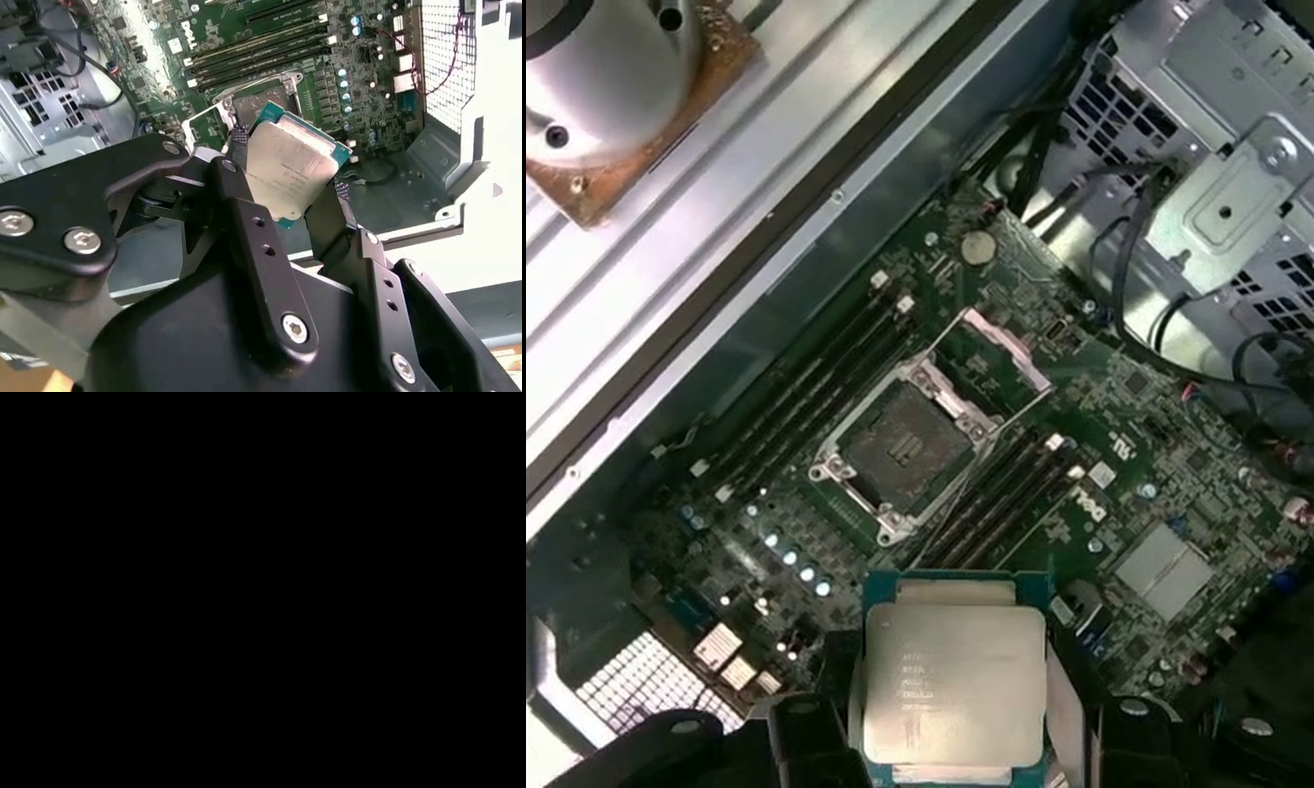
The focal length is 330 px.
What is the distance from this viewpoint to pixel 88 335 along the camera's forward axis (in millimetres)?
59

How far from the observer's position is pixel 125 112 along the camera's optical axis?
0.38 m

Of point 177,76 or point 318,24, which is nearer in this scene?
point 318,24

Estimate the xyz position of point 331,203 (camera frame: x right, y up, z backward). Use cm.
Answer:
(3.1, -0.4, -13.9)

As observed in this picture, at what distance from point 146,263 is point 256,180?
0.24 metres

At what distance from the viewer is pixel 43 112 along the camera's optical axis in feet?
1.04

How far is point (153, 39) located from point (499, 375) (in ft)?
1.20

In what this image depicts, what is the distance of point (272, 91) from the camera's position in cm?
35.4

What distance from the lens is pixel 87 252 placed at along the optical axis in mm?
61

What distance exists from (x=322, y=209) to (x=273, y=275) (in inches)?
2.99

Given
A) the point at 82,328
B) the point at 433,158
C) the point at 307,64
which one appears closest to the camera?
the point at 82,328

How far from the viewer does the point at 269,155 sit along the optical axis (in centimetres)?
14.1

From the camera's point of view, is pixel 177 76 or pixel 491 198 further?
pixel 177 76

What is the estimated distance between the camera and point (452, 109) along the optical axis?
272mm

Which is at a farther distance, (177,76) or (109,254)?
(177,76)

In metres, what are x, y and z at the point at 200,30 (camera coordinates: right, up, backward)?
(-0.060, 0.167, -0.326)

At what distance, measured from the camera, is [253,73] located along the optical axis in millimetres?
343

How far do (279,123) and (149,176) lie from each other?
6.6cm

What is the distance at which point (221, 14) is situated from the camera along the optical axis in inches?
12.54

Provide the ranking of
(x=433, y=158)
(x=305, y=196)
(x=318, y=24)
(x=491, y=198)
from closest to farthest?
(x=305, y=196) → (x=491, y=198) → (x=433, y=158) → (x=318, y=24)

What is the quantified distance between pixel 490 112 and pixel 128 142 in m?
0.25

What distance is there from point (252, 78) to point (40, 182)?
307 mm

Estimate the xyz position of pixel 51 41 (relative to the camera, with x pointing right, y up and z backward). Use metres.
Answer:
(-0.199, 0.147, -0.307)
